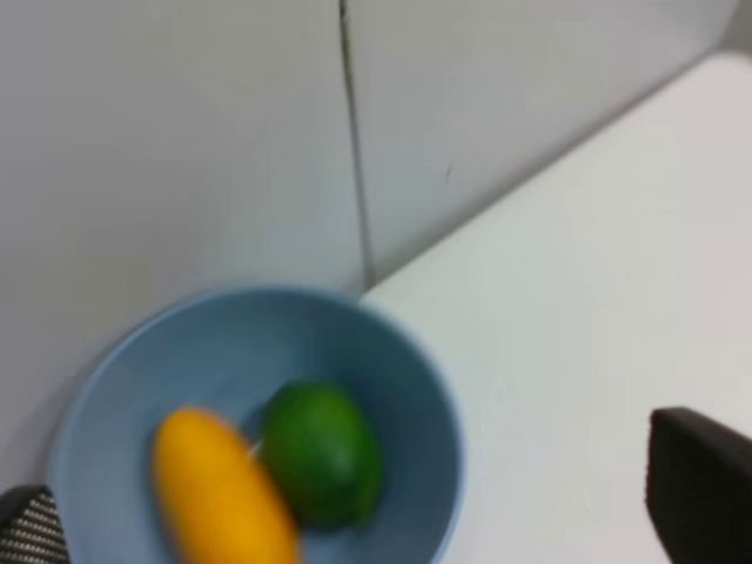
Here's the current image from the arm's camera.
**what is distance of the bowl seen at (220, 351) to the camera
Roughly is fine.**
Approx. 43 cm

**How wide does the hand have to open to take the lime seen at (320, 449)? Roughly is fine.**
Approx. 6 cm

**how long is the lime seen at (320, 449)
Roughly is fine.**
Approx. 9 cm

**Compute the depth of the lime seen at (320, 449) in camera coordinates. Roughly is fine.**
Approx. 38 cm

